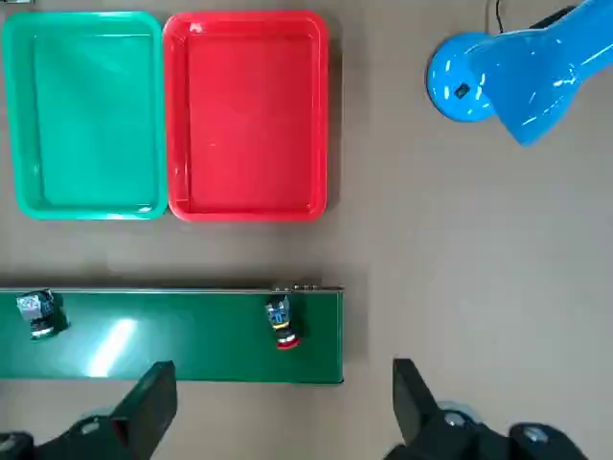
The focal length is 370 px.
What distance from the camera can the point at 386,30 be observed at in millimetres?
600

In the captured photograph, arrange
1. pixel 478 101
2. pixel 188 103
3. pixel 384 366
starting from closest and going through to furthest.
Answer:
pixel 478 101
pixel 188 103
pixel 384 366

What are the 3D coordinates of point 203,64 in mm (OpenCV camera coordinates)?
(-174, -278, 615)

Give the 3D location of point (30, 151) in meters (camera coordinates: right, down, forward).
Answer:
(-0.477, -0.137, 0.632)

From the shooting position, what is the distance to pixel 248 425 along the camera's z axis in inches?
27.05

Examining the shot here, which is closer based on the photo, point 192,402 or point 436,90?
point 436,90

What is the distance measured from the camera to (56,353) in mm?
613

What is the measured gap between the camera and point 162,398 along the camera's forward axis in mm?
128

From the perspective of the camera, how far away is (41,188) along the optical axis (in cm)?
65.0

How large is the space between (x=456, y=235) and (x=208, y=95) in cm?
48.3

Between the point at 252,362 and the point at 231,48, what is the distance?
0.518 m

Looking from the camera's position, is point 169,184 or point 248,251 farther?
point 248,251

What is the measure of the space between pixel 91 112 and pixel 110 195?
0.145 metres

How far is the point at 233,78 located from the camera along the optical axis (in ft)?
2.019

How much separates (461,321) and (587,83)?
1.450 ft

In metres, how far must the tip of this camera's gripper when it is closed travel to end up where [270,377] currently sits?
0.488

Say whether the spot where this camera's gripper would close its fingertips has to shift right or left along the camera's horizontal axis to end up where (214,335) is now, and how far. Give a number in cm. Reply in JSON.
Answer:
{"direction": "left", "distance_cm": 14.3}

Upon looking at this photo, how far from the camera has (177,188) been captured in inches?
24.38

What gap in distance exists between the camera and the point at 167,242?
0.654 metres

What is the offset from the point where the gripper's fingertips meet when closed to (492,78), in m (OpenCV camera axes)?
(0.168, -0.187, 0.162)

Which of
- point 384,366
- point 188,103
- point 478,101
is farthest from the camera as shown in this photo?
point 384,366

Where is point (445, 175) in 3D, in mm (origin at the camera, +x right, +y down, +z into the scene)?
(233, -94, 623)

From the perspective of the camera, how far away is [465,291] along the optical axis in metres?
0.644

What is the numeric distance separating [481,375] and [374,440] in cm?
22.8

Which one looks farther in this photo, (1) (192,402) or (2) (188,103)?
(1) (192,402)

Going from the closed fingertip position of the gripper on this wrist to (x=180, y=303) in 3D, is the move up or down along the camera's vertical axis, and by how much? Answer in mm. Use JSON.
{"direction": "down", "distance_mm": 60}

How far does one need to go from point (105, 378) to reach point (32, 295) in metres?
0.178
